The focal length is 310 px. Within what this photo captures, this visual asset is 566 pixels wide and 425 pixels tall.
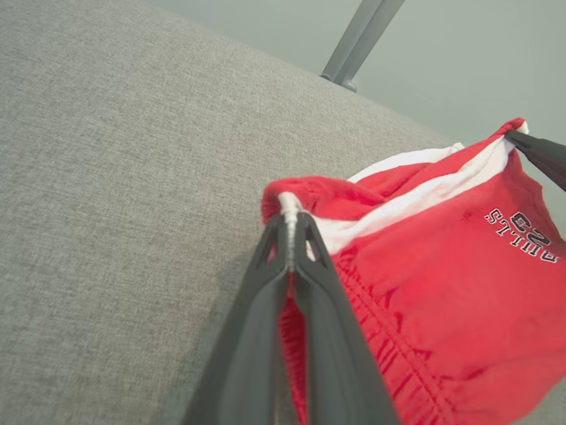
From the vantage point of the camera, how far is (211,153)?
0.174 m

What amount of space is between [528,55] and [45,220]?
744 mm

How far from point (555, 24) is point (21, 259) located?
763 mm

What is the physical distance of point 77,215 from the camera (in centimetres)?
12.6

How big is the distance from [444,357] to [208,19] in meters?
0.561

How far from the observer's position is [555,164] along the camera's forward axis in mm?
230

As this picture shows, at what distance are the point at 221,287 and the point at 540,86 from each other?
29.48 inches

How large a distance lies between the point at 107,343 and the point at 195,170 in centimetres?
9.0

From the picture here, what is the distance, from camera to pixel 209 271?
0.136 meters

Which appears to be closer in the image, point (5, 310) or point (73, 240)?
point (5, 310)

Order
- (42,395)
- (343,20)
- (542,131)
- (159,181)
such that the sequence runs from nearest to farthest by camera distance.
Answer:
(42,395) < (159,181) < (343,20) < (542,131)

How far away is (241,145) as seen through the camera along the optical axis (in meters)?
0.187

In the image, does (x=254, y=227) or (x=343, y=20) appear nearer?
(x=254, y=227)

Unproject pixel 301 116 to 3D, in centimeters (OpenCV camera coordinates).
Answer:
(1.4, -7.3, 23.2)

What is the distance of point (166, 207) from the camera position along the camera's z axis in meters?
0.144

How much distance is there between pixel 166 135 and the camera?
0.167 metres

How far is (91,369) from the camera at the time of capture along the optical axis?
0.102 m

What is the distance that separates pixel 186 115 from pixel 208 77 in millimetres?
47

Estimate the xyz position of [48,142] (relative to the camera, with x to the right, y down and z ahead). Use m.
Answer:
(-0.109, -0.032, 0.137)

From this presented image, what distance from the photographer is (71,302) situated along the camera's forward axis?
0.109 m

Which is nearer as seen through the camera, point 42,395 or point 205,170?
point 42,395

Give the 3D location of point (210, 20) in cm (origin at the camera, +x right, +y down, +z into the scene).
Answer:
(-12.0, -31.9, 49.6)

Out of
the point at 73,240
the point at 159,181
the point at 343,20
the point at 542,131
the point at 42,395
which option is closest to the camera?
the point at 42,395
